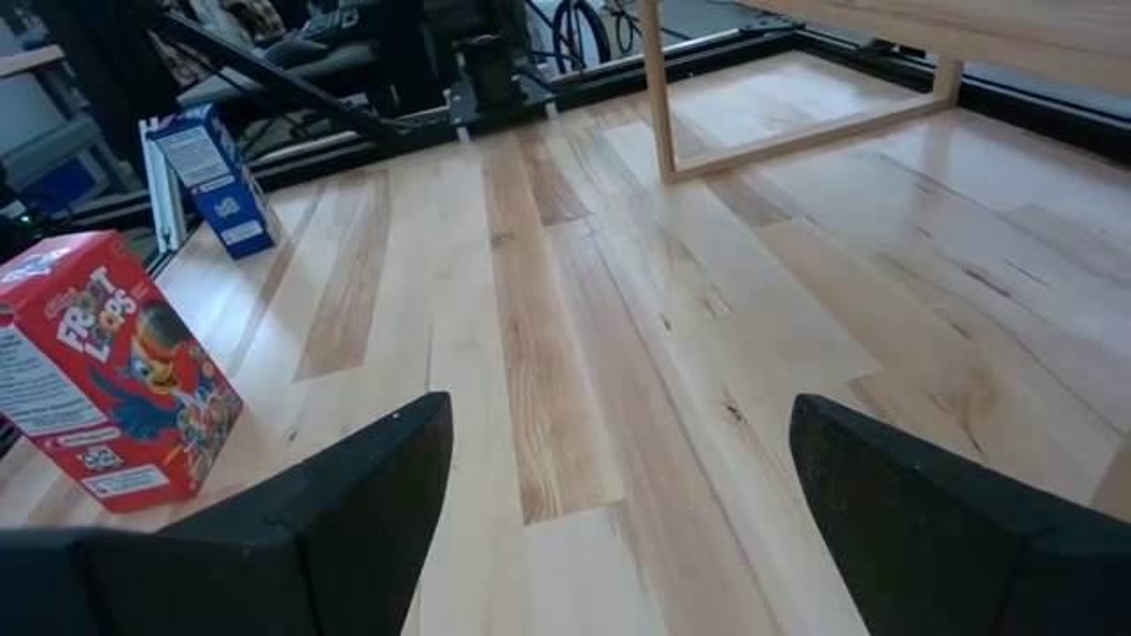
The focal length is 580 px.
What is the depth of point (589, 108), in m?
0.67
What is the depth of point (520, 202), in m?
0.50
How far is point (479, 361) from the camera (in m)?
0.34
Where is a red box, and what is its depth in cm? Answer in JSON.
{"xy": [119, 398], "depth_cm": 26.3}
